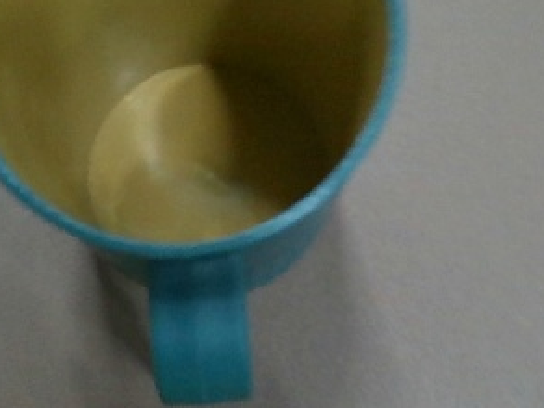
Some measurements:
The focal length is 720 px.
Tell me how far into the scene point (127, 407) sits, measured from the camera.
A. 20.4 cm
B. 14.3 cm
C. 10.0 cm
A. 20.4 cm

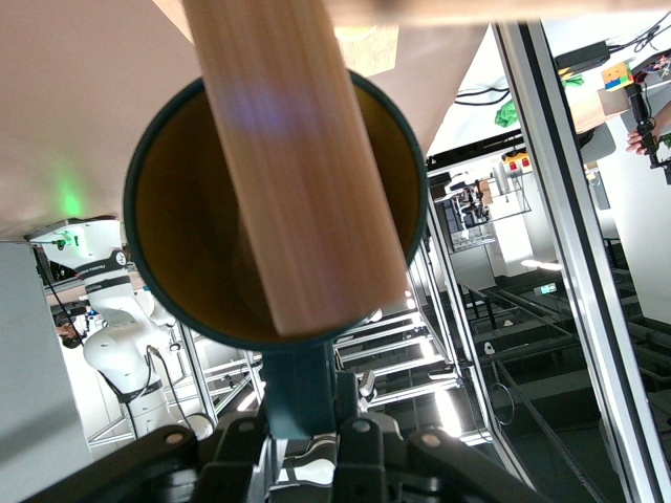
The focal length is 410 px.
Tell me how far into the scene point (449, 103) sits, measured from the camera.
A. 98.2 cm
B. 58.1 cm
A. 98.2 cm

